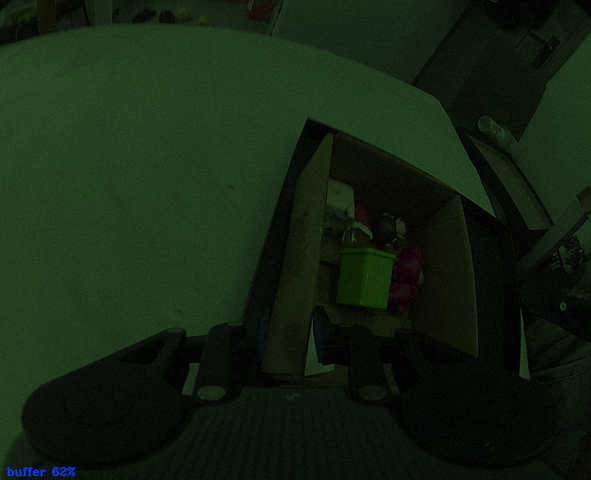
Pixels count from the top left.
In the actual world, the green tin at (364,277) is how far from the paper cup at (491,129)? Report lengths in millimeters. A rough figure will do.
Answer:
Roughly 823 mm.
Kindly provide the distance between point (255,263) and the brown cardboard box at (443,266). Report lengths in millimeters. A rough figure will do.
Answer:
Roughly 181 mm.
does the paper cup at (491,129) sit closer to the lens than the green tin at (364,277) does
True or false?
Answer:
False.
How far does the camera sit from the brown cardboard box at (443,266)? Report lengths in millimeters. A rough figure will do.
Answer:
Roughly 239 mm.
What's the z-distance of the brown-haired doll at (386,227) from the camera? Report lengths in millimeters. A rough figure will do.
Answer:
Roughly 274 mm.
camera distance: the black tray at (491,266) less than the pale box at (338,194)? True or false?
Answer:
False.
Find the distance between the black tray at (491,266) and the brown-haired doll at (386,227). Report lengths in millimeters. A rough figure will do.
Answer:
Roughly 257 mm.
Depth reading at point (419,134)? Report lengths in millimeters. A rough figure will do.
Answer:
Roughly 476 mm.
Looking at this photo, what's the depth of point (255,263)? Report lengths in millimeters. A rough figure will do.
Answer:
Roughly 246 mm.
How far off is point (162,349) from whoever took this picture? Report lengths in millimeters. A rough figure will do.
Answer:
Roughly 77 mm.
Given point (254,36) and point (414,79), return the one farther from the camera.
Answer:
Point (414,79).
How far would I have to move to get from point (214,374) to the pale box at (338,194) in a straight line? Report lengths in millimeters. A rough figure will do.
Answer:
Roughly 209 mm.
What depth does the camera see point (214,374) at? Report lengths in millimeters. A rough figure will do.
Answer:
Roughly 67 mm.
